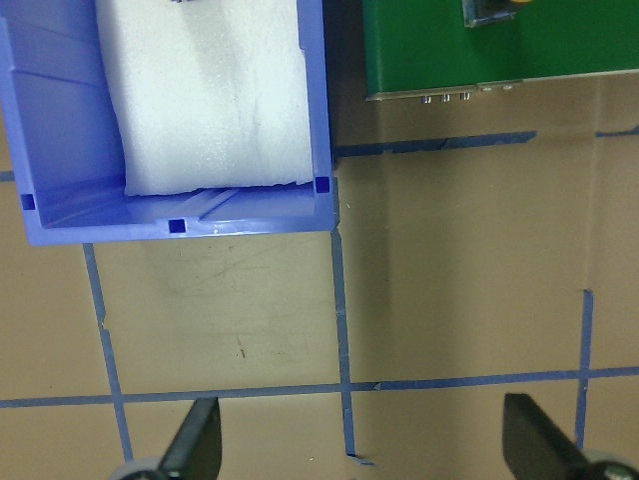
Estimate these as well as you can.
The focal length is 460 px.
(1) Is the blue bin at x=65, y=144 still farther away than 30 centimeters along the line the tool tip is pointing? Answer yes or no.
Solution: no
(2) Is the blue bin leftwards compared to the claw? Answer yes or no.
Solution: yes
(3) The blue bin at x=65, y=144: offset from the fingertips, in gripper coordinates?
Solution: 19.6 centimeters to the left, 10.7 centimeters up and 18.0 centimeters forward
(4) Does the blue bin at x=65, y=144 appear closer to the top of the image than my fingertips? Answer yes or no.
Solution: yes
